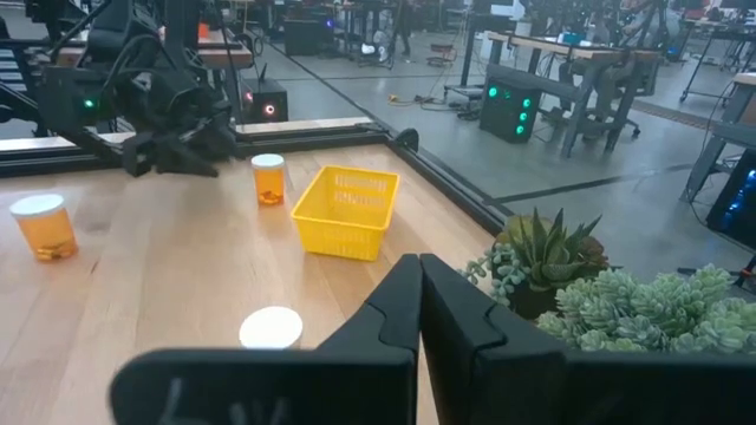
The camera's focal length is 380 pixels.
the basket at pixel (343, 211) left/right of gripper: Left.
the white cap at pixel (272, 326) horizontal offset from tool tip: Left: 88 mm.
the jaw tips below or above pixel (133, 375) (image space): Above.
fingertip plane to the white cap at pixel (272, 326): 134 mm.
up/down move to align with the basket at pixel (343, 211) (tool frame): Down: 141 mm.
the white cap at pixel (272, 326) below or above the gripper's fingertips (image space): Below.
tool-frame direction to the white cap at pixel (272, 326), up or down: Down.
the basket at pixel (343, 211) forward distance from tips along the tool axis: 422 mm.
